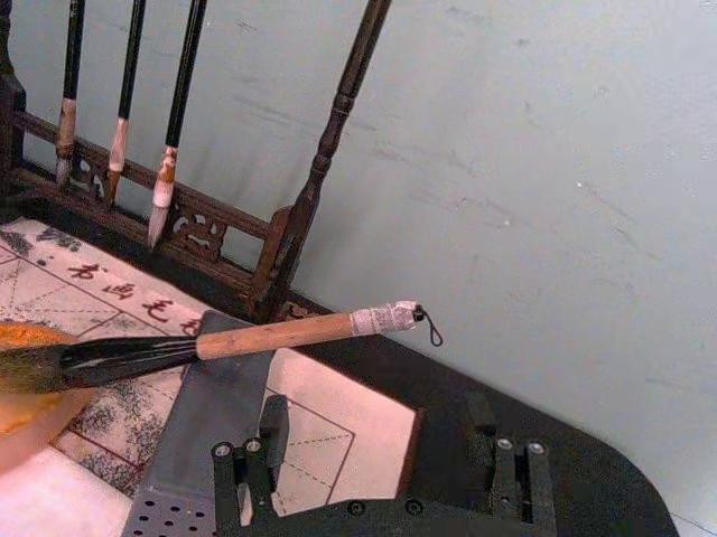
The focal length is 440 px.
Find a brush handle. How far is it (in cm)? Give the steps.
Pixel: (389, 318)
Endpoints: (196, 346), (414, 314)
Apparent span = sqrt((414 - 196)^2 + (346 - 314)^2) = 220 px
Actual span: about 11.2 cm
Distance = focal length * actual span / apparent span = 440 * 11.2 / 220 = 22.4 cm
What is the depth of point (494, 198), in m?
0.38
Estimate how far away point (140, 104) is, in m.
0.44
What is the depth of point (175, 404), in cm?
20.8
